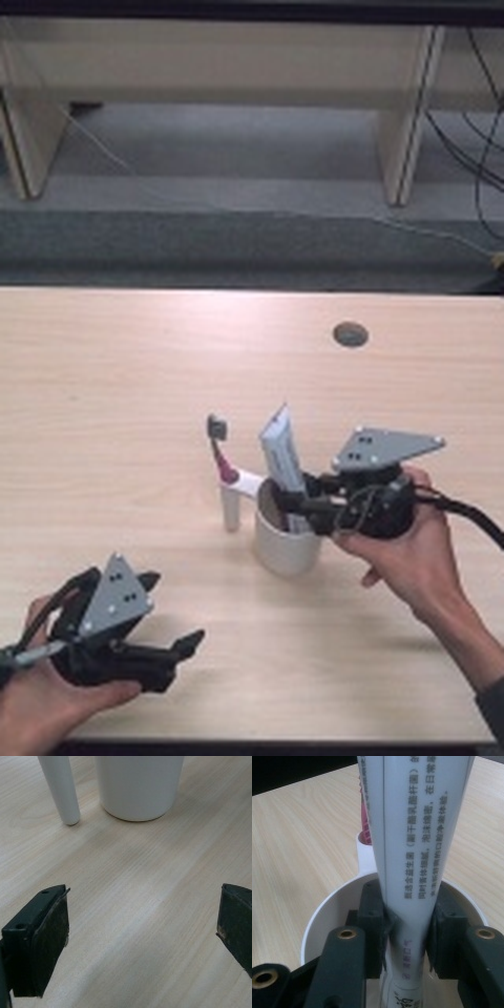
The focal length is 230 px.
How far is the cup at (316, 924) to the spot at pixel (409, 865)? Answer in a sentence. My estimate is 48mm.
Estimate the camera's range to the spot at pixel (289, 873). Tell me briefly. About 276mm.
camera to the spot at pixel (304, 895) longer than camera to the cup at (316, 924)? yep
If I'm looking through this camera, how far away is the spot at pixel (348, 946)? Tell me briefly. Around 63mm.
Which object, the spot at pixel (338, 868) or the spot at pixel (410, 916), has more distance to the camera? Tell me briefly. The spot at pixel (338, 868), by depth.
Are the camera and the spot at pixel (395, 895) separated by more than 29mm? yep
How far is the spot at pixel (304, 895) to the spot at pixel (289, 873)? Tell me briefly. roughly 46mm
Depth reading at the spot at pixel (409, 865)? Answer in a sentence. I'd estimate 62mm.
